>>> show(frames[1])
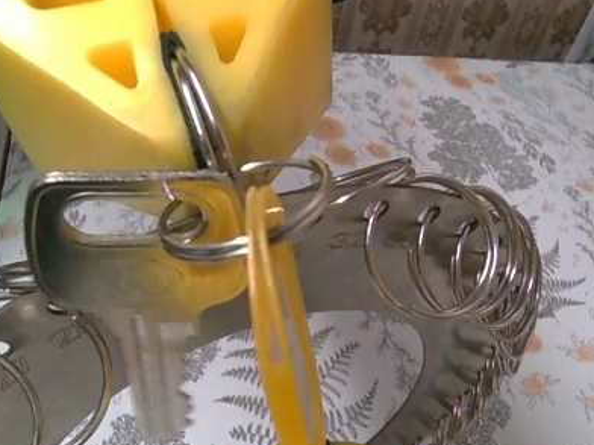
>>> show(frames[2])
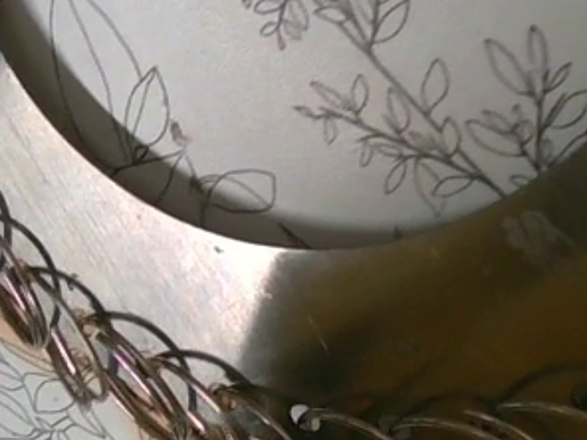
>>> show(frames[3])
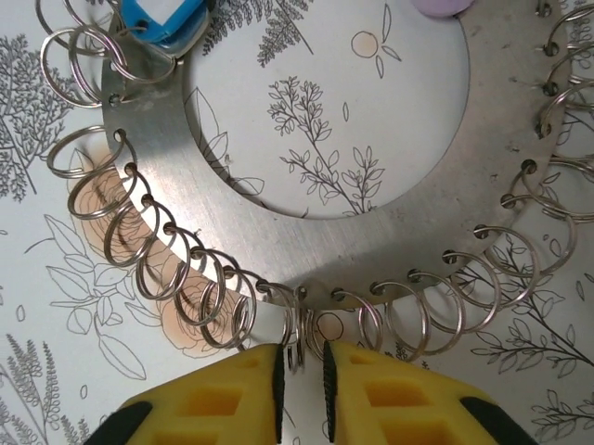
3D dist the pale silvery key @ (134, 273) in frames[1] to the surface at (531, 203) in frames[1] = 0.510 m
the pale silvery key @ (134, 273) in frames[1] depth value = 0.078 m
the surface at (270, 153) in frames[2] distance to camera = 0.092 m
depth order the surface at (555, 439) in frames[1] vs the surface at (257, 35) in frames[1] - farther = the surface at (555, 439) in frames[1]
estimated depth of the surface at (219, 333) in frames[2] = 0.105 m
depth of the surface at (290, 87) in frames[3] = 0.113 m
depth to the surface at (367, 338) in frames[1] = 0.395 m
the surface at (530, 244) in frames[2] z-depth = 0.082 m
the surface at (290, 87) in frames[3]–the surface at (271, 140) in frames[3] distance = 0.017 m
